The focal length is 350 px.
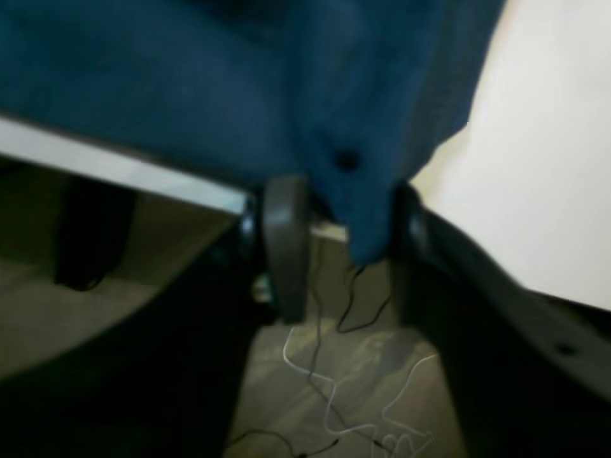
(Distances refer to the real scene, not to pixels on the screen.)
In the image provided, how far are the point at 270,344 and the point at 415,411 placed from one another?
0.636m

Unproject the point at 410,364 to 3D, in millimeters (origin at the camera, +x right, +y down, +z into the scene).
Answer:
(363, 469, 1167)

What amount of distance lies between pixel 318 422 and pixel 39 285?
90.5cm

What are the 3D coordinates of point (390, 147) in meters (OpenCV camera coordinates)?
(0.025, -0.024, 0.100)

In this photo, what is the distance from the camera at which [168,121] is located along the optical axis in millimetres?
112

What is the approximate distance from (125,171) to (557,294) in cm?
19.9

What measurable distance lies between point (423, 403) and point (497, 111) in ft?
4.450

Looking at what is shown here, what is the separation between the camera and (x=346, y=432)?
4.056ft

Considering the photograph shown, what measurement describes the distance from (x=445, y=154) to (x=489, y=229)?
0.042 m

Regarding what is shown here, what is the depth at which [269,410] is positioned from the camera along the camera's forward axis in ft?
3.775

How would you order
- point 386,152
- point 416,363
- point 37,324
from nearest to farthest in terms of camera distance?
point 386,152 < point 37,324 < point 416,363

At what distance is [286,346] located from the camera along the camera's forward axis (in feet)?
3.495

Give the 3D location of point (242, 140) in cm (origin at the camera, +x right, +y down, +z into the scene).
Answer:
(-2.0, -2.9, 11.5)

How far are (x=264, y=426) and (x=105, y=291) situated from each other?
666 millimetres

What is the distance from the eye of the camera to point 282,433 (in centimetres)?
119.3

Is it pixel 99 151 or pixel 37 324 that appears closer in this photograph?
pixel 99 151

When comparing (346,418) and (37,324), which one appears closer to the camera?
(37,324)

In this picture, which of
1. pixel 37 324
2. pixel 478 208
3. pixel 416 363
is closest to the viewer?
pixel 478 208

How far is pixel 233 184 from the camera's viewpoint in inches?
4.72

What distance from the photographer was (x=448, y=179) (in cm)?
13.6

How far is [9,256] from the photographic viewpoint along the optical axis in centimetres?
85.7

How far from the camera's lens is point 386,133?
0.101 metres
